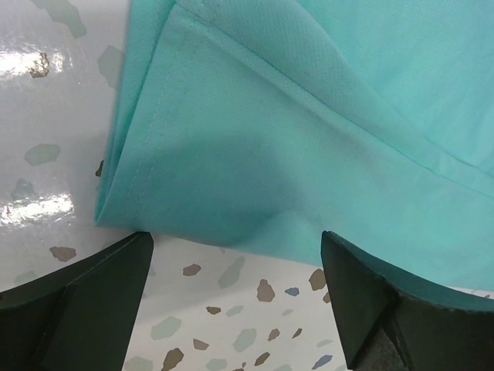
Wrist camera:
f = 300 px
1. Is the gap between the fingertips and the soft teal cotton t-shirt seen at (276, 123) smaller than 4 in? Reply YES or NO.
YES.
